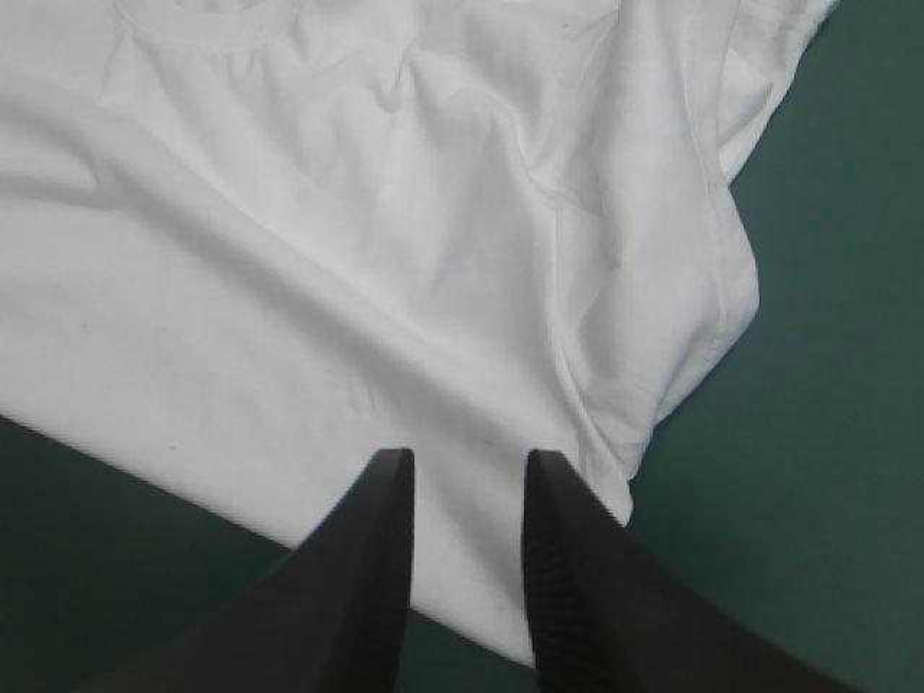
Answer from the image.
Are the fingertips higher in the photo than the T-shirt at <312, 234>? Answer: No.
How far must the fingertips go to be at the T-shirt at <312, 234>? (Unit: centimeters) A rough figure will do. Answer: Looks like 22cm.
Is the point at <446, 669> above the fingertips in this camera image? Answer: No.
